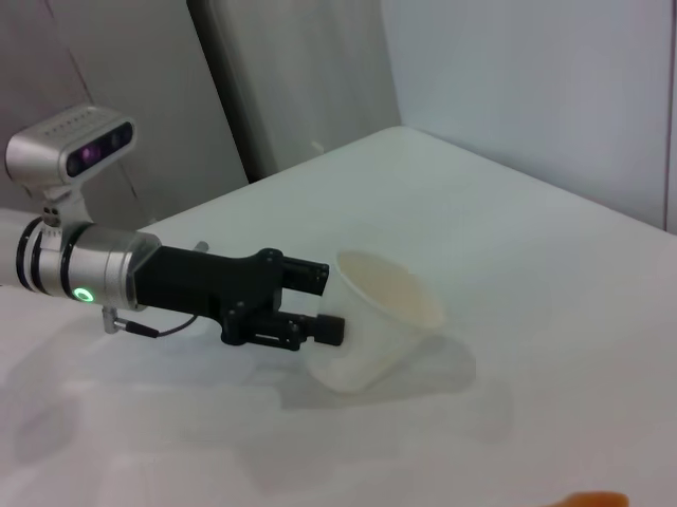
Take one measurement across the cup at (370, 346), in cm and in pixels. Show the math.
Actual size ~ 10.1 cm
Edges: (354, 392), (399, 265)
Size in pixels = sqrt((399 - 354)**2 + (392 - 265)**2) = 135 px
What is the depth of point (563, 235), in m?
0.59
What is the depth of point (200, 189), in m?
1.70
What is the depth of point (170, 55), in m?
1.50
